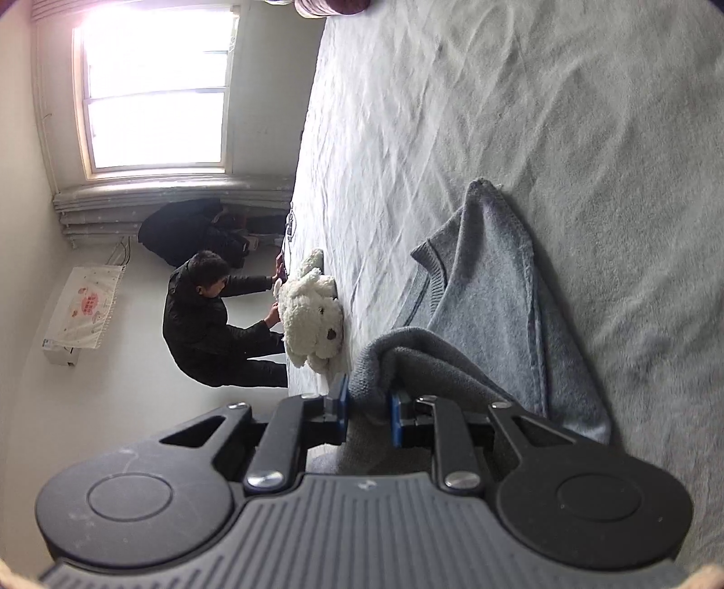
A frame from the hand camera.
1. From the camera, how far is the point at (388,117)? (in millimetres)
It's about 419mm away.
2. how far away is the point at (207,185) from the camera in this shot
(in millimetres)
Roughly 2353mm.
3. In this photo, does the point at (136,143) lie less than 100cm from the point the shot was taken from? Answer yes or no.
No
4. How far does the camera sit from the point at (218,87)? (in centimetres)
The depth is 199.9cm.
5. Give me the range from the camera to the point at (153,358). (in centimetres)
I'd say 202.5cm.
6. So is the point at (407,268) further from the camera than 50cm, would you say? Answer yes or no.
No
